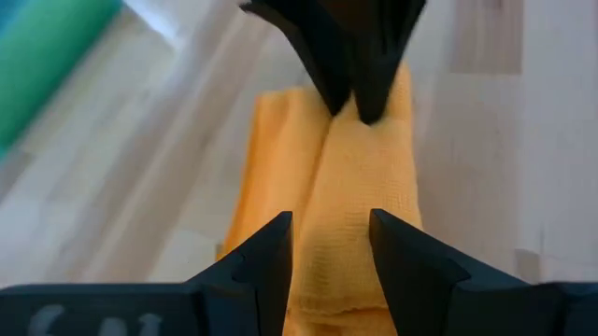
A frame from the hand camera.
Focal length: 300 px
**Question:** How far is the green roll seen at [52, 29] from the end effector fingertips? A rough figure will do. Answer in a sentence.
**Answer:** Distance from the claw tips to the green roll seen at [52, 29] is estimated at 361 millimeters.

**Question:** How far is the orange cloth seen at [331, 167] from the end effector fingertips? A rough figure will do. Answer in a sentence.
**Answer:** Distance from the claw tips to the orange cloth is estimated at 39 millimeters.

